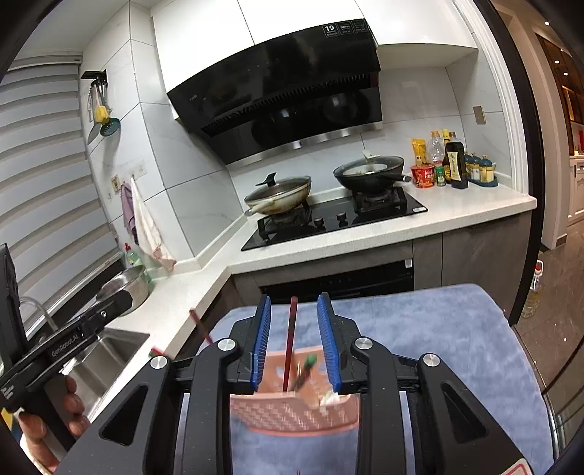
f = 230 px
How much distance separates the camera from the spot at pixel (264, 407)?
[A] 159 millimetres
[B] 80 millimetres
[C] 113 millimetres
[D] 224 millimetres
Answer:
D
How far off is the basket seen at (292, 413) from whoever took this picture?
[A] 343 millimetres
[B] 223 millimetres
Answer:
B
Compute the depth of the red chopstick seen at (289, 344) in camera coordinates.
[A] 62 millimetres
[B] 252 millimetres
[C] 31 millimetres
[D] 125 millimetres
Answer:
B
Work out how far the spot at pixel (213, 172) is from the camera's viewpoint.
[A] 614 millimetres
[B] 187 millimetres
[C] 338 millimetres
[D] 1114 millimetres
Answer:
D
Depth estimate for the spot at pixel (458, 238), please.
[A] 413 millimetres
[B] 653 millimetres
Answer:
B
